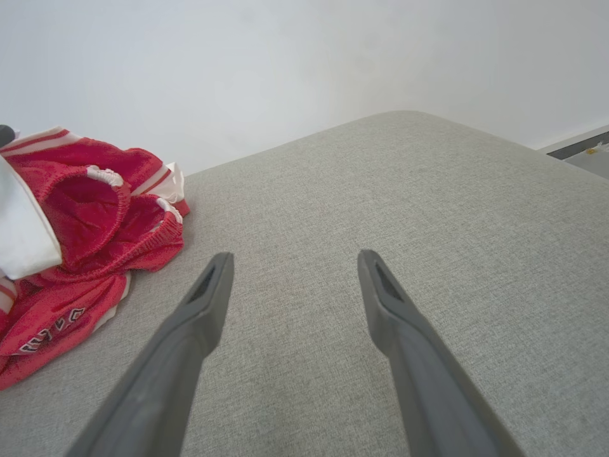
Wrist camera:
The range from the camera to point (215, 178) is 16.0 in.
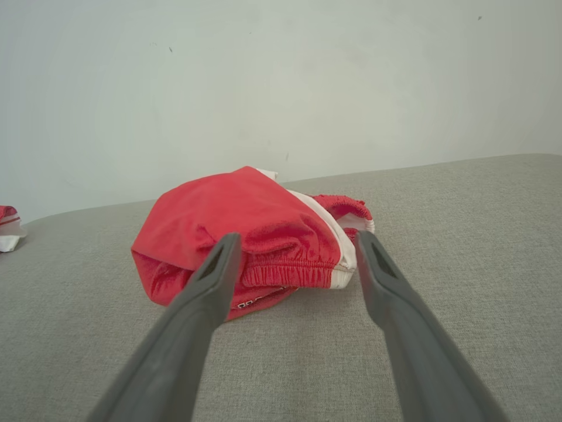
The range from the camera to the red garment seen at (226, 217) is 7.6 in.
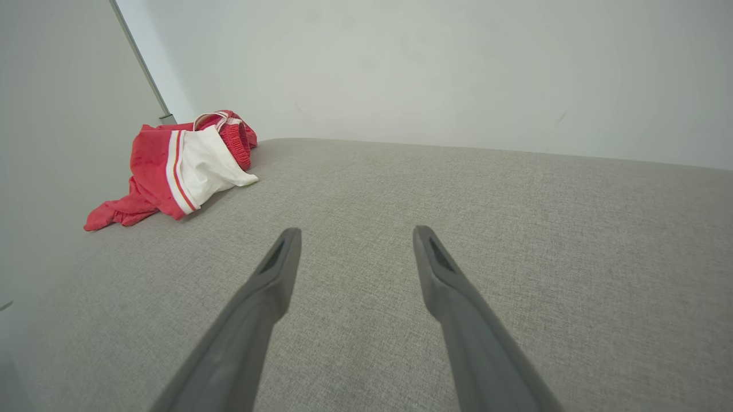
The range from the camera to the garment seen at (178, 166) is 14.6 in.
